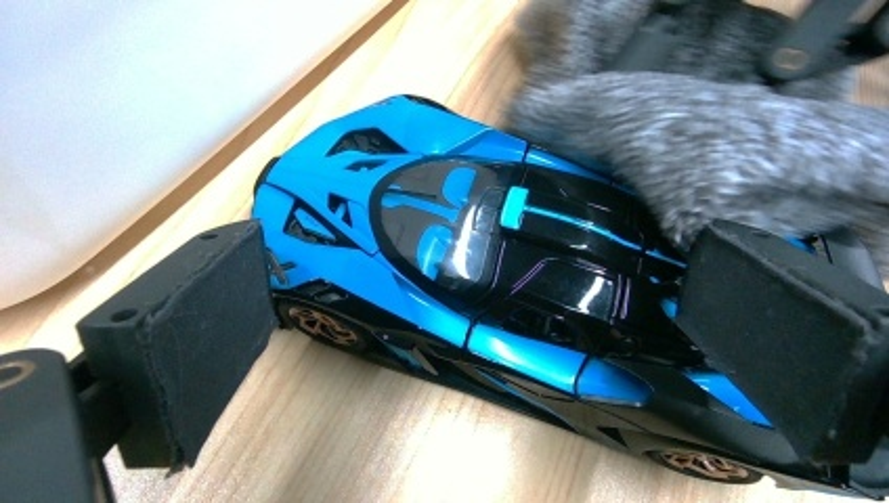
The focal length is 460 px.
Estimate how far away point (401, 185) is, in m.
0.097
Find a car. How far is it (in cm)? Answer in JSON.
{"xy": [472, 263], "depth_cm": 9.6}
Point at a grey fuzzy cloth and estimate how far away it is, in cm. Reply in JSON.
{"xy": [749, 151], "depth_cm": 9.2}
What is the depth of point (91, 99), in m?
0.084
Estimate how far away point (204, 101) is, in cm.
11.0
